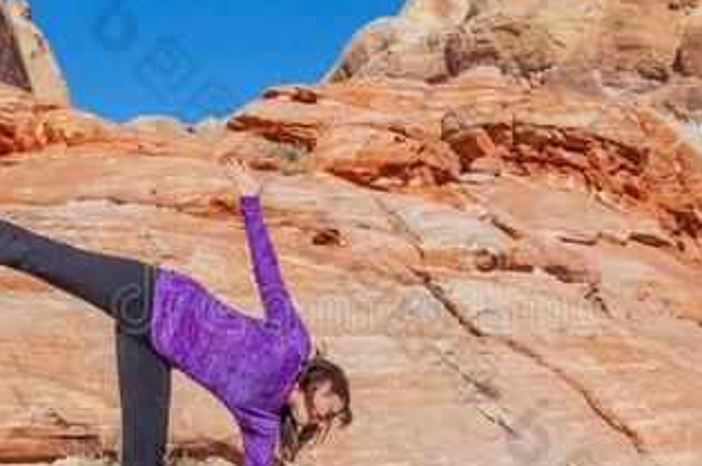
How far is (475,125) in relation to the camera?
2988 centimetres

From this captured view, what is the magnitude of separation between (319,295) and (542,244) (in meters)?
6.62

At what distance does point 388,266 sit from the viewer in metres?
17.3

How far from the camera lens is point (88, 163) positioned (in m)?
19.6

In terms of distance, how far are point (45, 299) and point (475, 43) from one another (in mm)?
51262

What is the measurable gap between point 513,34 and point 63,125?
144 feet

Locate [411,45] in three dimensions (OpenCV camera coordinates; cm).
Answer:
(374, -1154, 6939)

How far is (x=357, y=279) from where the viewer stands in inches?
649

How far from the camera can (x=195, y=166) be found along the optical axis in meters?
19.4

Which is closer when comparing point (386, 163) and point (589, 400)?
point (589, 400)

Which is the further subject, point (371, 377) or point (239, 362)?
point (371, 377)

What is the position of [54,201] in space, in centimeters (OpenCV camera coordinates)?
(-473, -49, 1804)

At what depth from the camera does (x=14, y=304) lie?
13073 mm

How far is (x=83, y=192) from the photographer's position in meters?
18.3

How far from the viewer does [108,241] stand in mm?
15981

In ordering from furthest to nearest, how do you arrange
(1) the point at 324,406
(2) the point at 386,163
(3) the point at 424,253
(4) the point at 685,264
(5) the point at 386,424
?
(4) the point at 685,264 → (2) the point at 386,163 → (3) the point at 424,253 → (5) the point at 386,424 → (1) the point at 324,406

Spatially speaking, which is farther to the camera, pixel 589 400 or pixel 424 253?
pixel 424 253

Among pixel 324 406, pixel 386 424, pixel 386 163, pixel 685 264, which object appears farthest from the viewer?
pixel 685 264

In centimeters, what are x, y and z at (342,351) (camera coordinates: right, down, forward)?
(-11, 155, 1459)

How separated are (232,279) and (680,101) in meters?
51.1

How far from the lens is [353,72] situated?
75.9 metres

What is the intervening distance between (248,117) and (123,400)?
81.8 ft

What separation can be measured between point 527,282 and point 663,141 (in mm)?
13589
